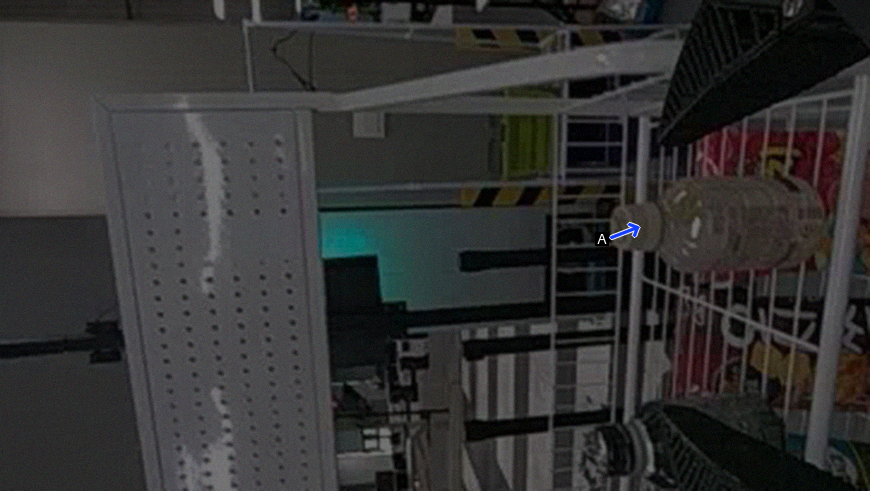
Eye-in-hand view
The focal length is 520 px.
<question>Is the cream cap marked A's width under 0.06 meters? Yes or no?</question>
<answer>Yes.</answer>
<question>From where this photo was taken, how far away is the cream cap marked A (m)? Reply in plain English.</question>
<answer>I'd estimate 0.329 meters.</answer>
